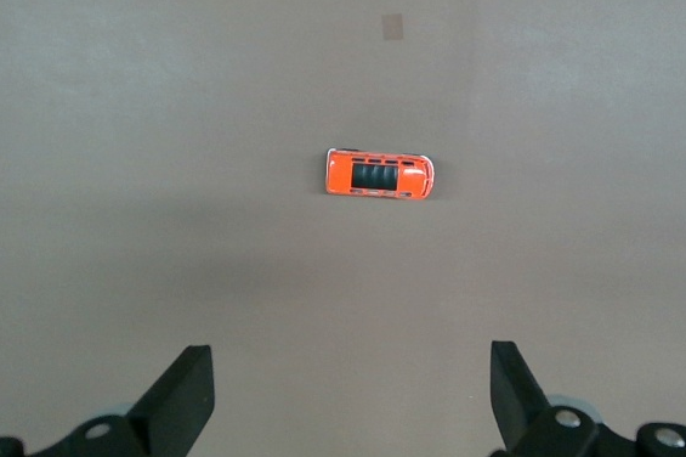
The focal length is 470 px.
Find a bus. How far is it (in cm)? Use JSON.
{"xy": [379, 174], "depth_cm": 51.1}
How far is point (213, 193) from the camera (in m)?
0.567
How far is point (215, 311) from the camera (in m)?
0.587
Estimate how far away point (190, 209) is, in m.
0.569
